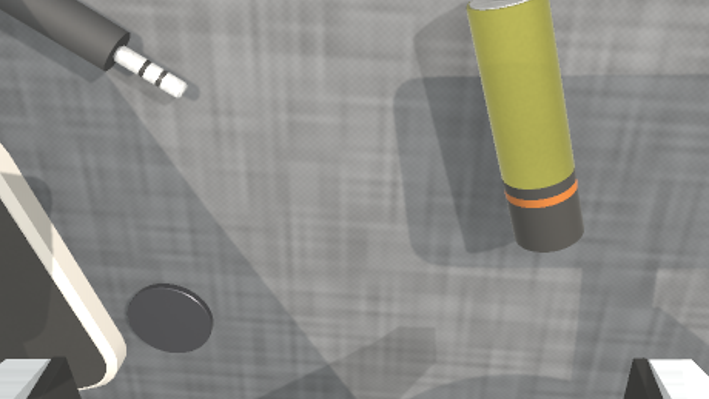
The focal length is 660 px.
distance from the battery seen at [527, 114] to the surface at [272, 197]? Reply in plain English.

About 2.4 inches.

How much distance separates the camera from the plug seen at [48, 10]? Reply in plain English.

That's 4.8 inches.

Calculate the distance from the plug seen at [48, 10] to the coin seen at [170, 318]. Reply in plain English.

3.0 inches

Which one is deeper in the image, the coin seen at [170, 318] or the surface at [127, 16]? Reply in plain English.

The coin seen at [170, 318], by depth.

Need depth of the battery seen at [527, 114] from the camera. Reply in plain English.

The camera is 4.5 inches from the battery seen at [527, 114].

